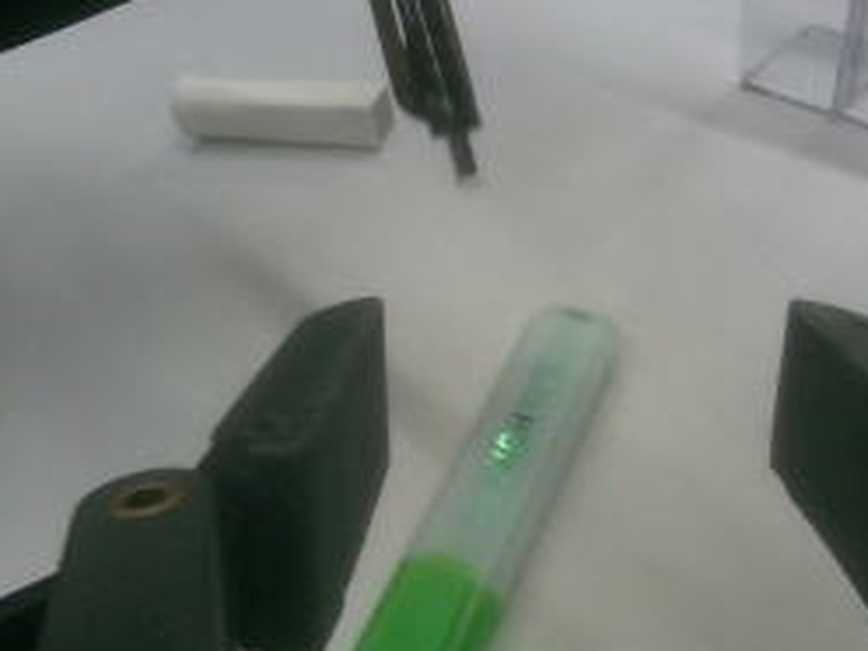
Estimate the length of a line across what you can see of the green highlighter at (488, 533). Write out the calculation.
True span ≈ 2.4 cm
Edges: (433, 504), (529, 555)
Span in pixels = √((529 − 433)² + (555 − 504)²) = 109 px
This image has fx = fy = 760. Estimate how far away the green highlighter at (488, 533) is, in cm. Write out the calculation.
Distance from the camera = focal length × true span / span in pixels = 760 × 2.4 / 109 = 16.7 cm
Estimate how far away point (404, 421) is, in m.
0.21
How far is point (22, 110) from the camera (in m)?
0.36
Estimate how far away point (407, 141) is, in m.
0.30
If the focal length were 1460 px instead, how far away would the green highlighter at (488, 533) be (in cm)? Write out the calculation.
Distance from the camera = focal length × true span / span in pixels = 1460 × 2.4 / 109 = 32.1 cm
